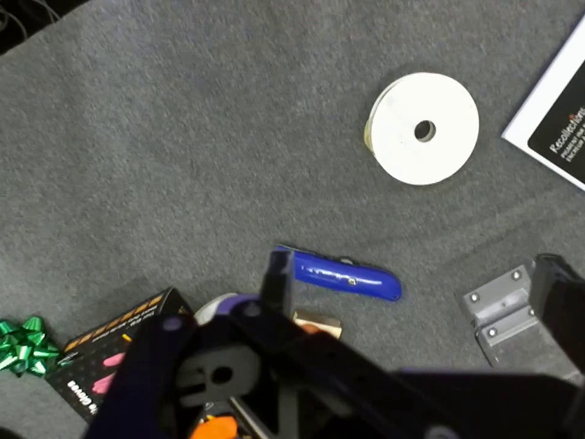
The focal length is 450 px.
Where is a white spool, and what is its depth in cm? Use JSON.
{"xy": [421, 128], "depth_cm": 43.2}
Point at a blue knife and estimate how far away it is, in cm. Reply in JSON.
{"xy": [337, 275], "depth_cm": 46.6}
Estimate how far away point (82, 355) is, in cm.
42.9
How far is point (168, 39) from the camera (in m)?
0.39
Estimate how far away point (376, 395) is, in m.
0.08
